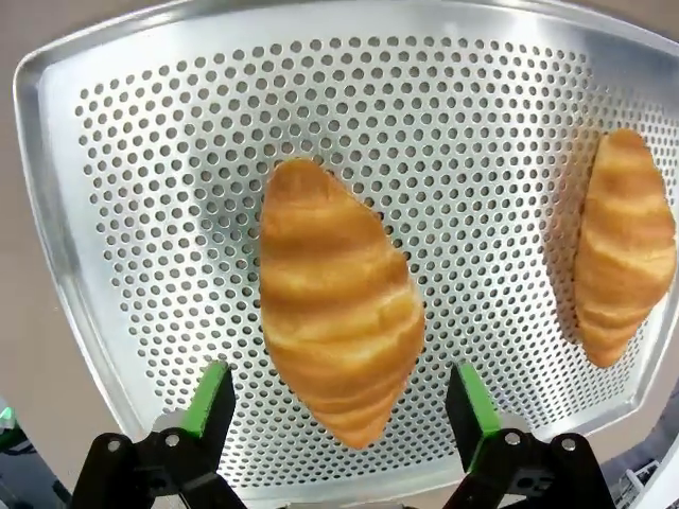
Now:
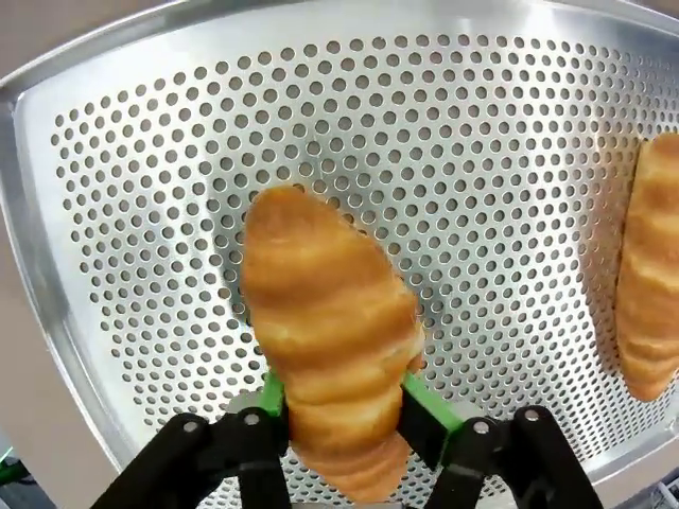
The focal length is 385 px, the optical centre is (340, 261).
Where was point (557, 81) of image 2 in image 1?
[526, 79]
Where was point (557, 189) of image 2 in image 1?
[521, 171]
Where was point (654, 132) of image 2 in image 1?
[613, 127]
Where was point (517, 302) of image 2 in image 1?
[483, 268]
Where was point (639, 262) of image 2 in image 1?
[594, 238]
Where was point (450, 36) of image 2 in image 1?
[435, 38]
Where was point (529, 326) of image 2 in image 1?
[494, 290]
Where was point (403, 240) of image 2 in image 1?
[387, 209]
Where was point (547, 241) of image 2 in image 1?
[511, 216]
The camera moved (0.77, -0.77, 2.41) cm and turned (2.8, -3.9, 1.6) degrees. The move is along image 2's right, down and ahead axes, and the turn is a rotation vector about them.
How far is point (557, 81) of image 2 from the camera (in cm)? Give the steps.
Same point in image 1: (526, 79)
Lens distortion: too large to triangulate
Depth ~ 12.8 cm
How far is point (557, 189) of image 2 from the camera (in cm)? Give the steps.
Same point in image 1: (521, 171)
Lens distortion: too large to triangulate
Depth ~ 14.2 cm
